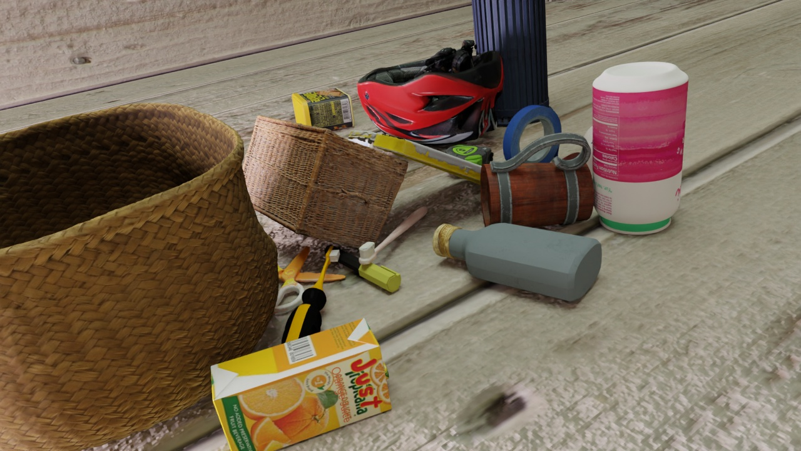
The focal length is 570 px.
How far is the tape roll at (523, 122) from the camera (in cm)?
79.7
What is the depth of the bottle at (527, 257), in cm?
56.3
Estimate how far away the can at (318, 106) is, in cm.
120.3
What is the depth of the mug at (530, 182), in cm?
63.2
